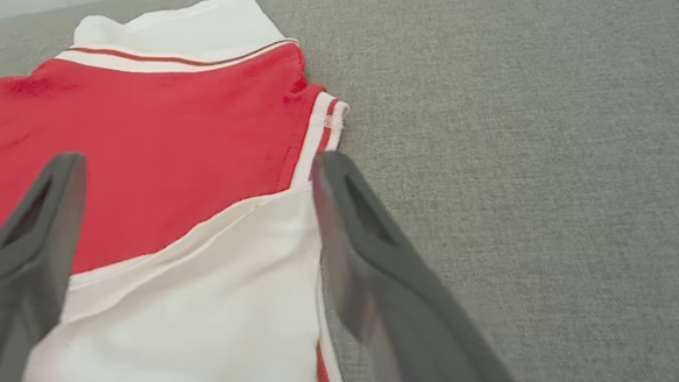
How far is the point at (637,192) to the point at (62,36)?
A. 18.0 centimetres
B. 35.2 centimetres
B
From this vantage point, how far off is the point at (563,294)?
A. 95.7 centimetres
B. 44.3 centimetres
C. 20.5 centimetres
C
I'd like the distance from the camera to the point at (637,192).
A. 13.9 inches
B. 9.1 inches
B
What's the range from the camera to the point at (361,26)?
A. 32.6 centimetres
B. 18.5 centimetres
A
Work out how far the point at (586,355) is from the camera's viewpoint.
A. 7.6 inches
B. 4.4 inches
A
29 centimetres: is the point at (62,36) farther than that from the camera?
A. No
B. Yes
B
